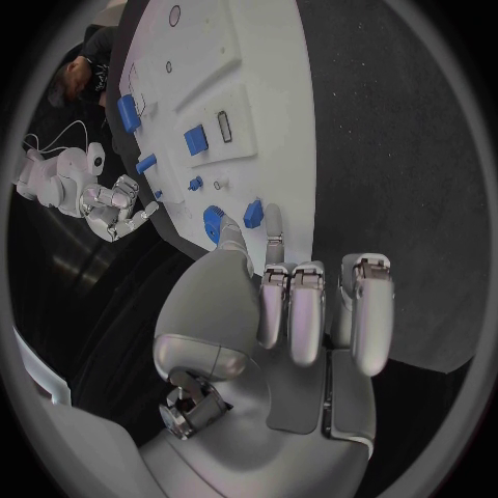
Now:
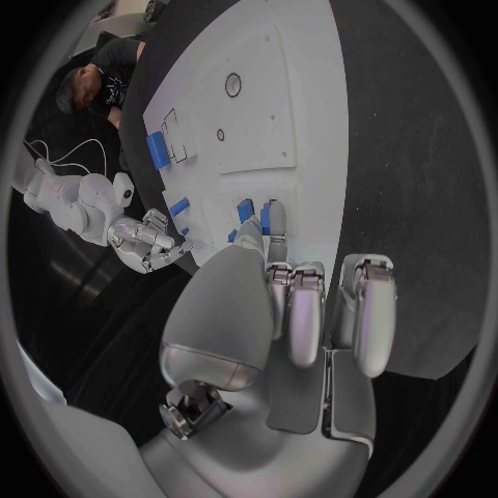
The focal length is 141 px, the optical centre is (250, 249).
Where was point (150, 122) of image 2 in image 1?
[123, 89]
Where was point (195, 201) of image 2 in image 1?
[161, 155]
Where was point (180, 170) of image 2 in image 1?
[148, 127]
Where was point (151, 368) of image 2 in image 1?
[146, 351]
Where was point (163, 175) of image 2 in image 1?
[138, 139]
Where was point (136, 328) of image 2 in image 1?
[133, 311]
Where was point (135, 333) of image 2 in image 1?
[131, 316]
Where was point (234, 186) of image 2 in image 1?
[186, 117]
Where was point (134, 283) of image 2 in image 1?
[131, 267]
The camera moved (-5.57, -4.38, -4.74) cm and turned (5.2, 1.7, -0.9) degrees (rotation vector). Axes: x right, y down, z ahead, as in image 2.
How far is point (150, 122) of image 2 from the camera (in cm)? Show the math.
Match in image 1: (123, 89)
Lens distortion: too large to triangulate
Estimated depth ≈ 22.1 cm
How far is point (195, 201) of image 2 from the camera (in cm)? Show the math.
Match in image 1: (161, 155)
Lens distortion: too large to triangulate
Estimated depth ≈ 24.8 cm
